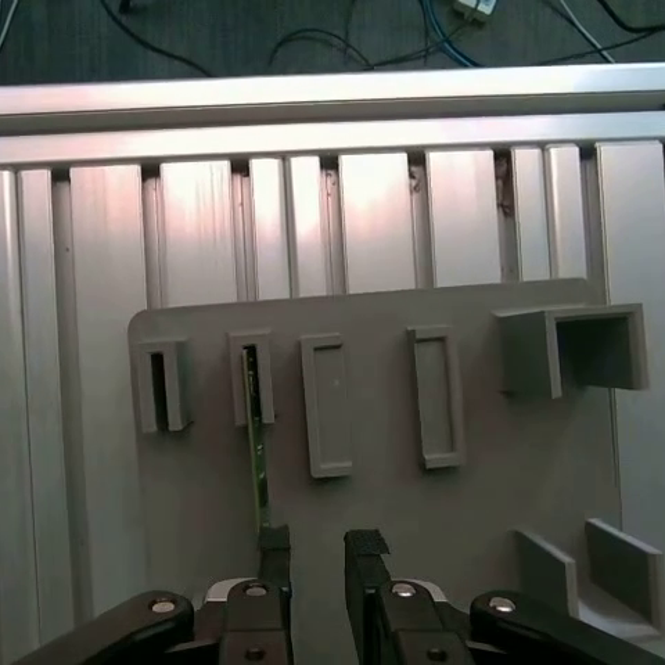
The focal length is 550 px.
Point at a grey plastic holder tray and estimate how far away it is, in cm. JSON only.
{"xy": [410, 430], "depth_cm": 23.6}
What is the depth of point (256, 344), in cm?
21.6
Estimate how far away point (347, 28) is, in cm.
109.8
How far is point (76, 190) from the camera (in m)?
0.242
